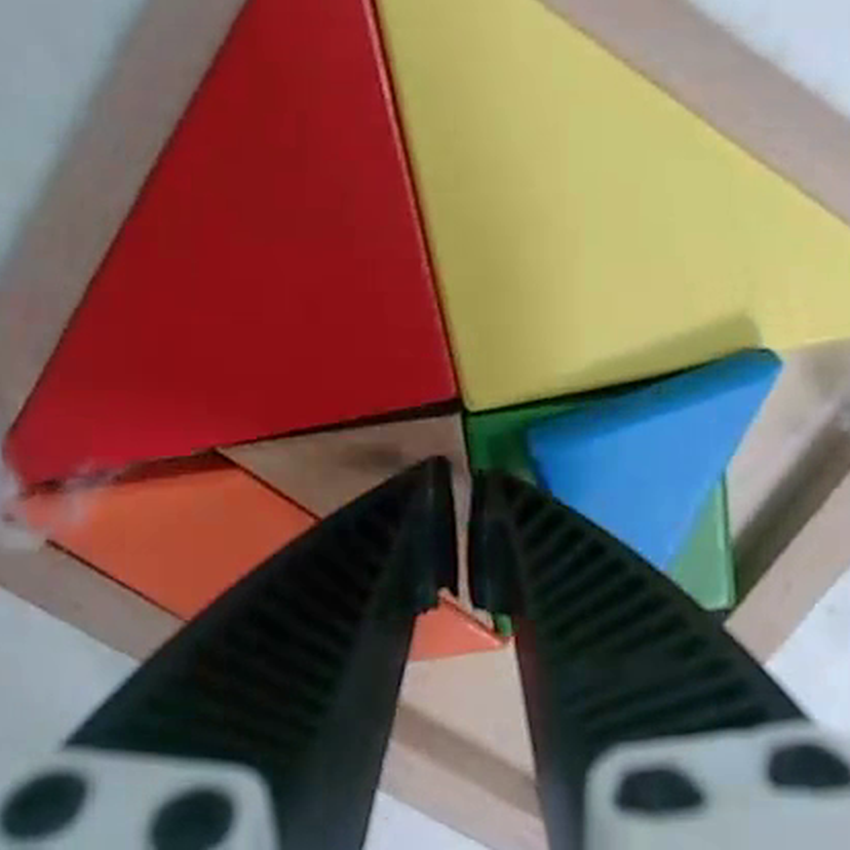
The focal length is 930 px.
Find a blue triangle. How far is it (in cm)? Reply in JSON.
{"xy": [651, 450], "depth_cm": 12.8}
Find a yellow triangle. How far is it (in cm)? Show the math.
Pixel: (610, 214)
Edges: (458, 373), (661, 90)
Span in pixels = sqrt((661 - 458)^2 + (373 - 90)^2) = 348 px
Real span: about 4.7 cm
Depth = focal length * real span / span in pixels = 930 * 4.7 / 348 = 12.6 cm
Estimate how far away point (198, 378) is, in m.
0.132
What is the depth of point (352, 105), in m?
0.122
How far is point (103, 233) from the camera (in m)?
0.131
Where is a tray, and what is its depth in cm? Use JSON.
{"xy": [99, 173], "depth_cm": 12.9}
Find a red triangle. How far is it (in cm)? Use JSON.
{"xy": [263, 257], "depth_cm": 12.8}
